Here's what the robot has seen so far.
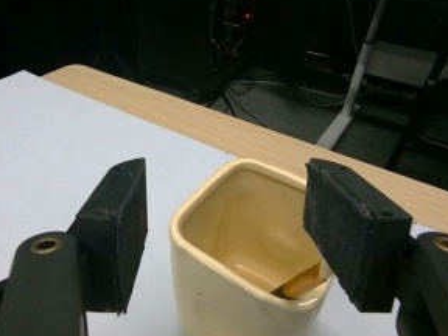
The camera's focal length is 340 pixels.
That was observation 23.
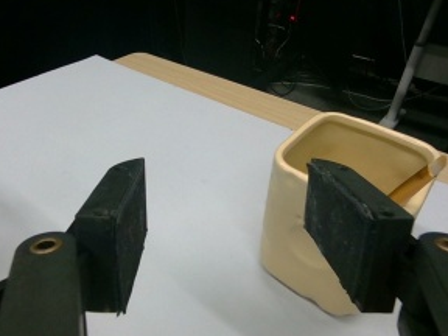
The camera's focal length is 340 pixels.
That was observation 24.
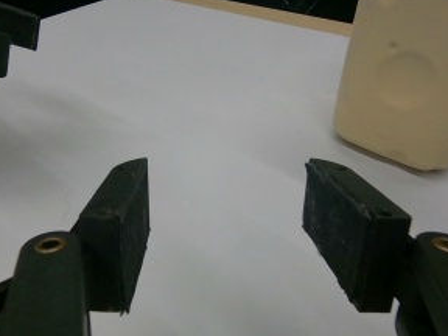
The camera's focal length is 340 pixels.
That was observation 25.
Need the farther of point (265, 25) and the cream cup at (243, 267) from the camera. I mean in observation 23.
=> Point (265, 25).
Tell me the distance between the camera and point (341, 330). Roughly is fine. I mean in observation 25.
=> 16 cm.
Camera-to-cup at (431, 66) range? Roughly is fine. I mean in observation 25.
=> 19 cm.
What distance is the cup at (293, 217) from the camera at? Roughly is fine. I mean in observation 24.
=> 21 cm.
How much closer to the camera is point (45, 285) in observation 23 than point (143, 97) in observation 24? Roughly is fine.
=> 44 cm.
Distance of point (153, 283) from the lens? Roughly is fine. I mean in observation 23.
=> 27 cm.
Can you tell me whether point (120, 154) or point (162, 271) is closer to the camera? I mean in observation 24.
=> Point (162, 271).
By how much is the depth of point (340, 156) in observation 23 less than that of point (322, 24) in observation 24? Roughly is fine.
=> 142 cm.
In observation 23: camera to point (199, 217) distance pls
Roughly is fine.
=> 20 cm.
